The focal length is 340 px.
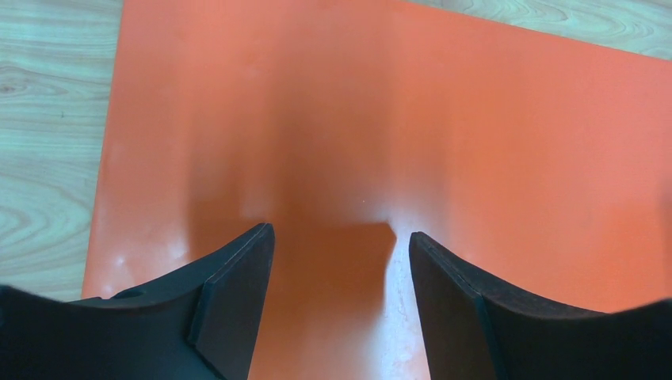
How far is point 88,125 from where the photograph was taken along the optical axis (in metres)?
0.19

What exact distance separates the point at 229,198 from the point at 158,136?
0.04 meters

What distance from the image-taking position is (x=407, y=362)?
161 mm

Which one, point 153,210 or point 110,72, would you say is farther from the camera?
point 110,72

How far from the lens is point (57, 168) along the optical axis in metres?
0.19

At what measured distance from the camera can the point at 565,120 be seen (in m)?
0.19

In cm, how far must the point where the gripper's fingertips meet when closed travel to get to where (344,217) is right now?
1.5

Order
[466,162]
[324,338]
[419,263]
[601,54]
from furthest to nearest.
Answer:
[601,54], [466,162], [324,338], [419,263]

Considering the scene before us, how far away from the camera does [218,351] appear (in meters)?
0.09

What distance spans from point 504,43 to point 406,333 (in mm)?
162

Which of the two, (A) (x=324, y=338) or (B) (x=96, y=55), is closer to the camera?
(A) (x=324, y=338)

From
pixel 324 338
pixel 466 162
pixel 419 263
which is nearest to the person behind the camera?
pixel 419 263

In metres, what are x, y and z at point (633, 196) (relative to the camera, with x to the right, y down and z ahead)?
(0.169, 0.002, 0.195)

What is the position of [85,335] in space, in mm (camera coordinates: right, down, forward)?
(-35, 19, 46)

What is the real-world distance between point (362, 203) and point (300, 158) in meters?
0.04

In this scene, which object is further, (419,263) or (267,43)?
(267,43)

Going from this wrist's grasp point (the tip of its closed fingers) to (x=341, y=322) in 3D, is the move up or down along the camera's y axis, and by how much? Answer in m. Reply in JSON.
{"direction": "down", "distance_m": 0.041}

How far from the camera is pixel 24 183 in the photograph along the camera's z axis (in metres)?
0.18

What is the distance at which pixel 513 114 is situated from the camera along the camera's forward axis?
0.605 ft

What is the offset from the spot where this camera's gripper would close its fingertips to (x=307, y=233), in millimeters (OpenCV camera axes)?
(-15, 0, 10)

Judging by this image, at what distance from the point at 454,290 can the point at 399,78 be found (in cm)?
12.0

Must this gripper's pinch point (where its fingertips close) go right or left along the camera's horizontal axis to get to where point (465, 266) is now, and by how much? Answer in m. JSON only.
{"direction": "right", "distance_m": 0.037}

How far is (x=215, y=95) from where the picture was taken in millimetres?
157

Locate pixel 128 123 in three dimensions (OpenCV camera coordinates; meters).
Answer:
(-0.093, -0.030, 0.148)

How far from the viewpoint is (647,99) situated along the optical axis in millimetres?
202

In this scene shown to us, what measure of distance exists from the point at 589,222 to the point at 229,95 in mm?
202

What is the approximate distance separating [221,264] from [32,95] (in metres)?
0.18
